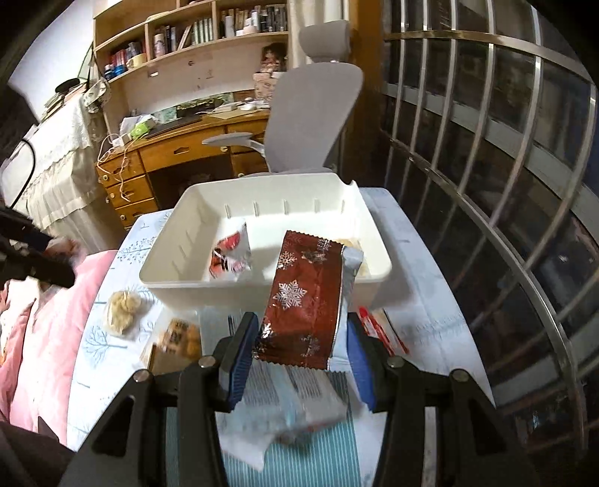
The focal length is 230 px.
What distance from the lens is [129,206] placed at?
1.09 metres

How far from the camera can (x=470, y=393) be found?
5.0 cm

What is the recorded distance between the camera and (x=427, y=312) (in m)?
0.30

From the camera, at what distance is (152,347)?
19.5 centimetres

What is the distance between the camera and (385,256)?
255mm

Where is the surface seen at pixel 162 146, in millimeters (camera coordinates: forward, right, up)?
(905, -685, 557)

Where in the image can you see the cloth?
(97, 352)

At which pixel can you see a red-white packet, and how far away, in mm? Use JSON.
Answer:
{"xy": [230, 255], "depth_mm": 297}

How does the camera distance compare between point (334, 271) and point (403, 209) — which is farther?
point (403, 209)

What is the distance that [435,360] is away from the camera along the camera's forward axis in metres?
0.25

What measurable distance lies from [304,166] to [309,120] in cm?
17.1

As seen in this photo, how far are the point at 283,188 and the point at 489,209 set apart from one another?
42.8cm

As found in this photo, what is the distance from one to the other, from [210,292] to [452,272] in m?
0.54

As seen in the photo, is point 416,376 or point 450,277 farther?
point 450,277

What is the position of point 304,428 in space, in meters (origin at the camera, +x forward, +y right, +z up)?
(0.162, 0.004, -0.150)

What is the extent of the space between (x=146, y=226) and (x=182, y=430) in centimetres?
56.8

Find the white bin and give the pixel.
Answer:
[262, 296]

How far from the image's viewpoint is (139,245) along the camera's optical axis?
427mm

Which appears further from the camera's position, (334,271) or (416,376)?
(334,271)

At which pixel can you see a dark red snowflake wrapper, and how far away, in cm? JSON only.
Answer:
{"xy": [305, 300], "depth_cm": 11.2}

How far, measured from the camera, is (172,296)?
26.1cm
